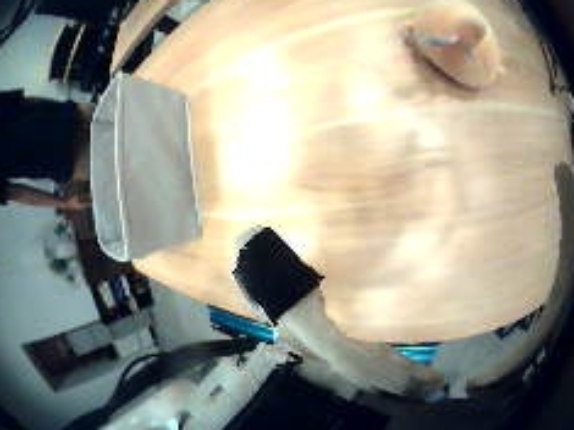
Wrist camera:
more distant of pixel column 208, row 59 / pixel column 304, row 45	Pixel column 208, row 59
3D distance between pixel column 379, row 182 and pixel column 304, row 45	8.9 in
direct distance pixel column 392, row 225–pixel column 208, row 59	17.3 in
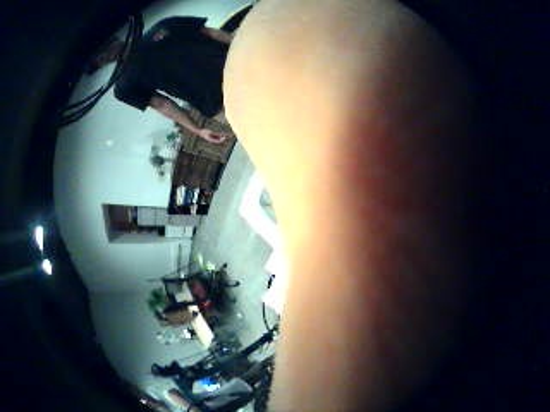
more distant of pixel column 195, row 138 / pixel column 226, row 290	Pixel column 226, row 290
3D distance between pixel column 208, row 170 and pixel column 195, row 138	23.5 in
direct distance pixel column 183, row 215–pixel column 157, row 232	34.0 in
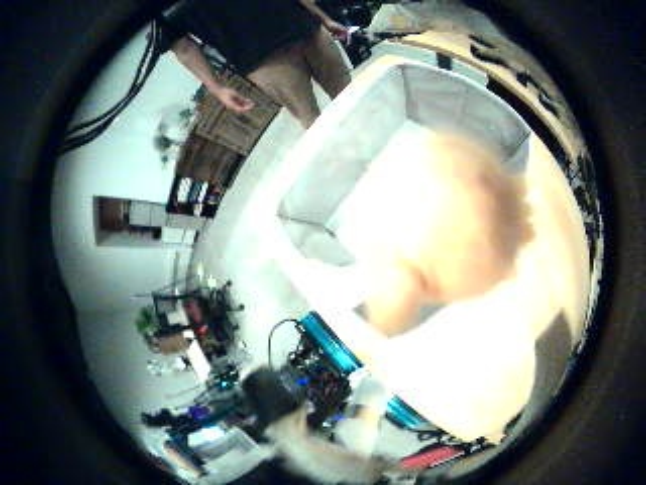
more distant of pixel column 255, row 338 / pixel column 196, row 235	Pixel column 196, row 235
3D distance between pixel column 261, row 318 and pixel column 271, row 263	26.8 in
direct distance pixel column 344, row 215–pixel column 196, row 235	133.7 in
